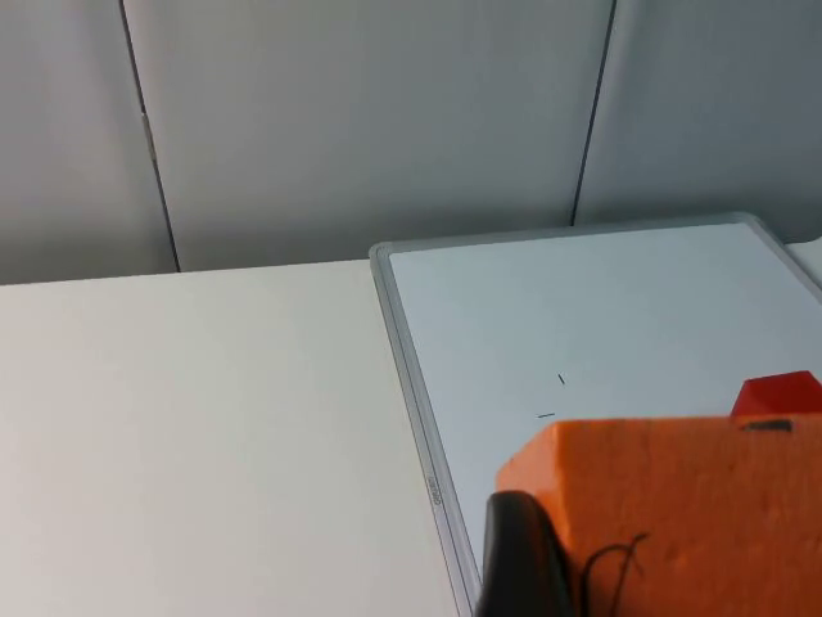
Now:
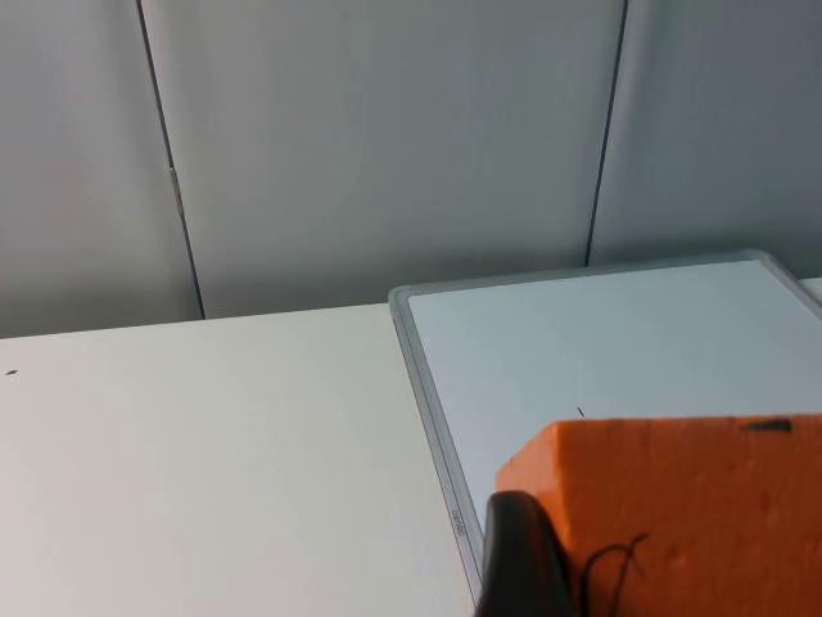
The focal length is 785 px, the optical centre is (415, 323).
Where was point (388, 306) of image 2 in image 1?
[369, 263]
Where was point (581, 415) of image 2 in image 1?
[561, 383]
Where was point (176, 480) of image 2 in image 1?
[148, 441]
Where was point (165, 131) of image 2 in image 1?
[136, 74]
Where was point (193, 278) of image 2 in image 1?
[167, 227]
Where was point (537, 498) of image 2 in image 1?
on the gripper
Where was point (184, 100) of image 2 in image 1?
[156, 42]
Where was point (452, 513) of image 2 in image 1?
[428, 480]
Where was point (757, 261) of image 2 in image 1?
[744, 224]
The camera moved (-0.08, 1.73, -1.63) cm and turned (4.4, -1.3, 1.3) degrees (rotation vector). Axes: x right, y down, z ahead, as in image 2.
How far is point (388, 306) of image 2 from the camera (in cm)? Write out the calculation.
Same point in image 1: (369, 263)
Lens distortion: small
With the camera's turn undone = (369, 263) rotated by (-4.4, 1.3, -1.3) degrees = (386, 324)
Parallax in y = 324 − 306 = 18 px
Pixels from centre = 324 − 323 = 1 px
Depth = (focal length × move down − pixels from centre × move ahead) / parallax = (785 × 1.73 − 1 × (-1.63)) / 18 = (1358.05 − (-1.63)) / 18 = 1359.68 / 18 = 75.5 cm
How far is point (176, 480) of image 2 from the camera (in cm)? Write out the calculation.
Same point in image 1: (148, 441)
Lens distortion: small
With the camera's turn undone = (148, 441) rotated by (-4.4, 1.3, -1.3) degrees = (167, 508)
Parallax in y = 508 − 480 = 28 px
Pixels from centre = 508 − 323 = 185 px
Depth = (focal length × move down − pixels from centre × move ahead) / parallax = (785 × 1.73 − 185 × (-1.63)) / 28 = (1358.05 − (-301.55)) / 28 = 1659.6 / 28 = 59.3 cm
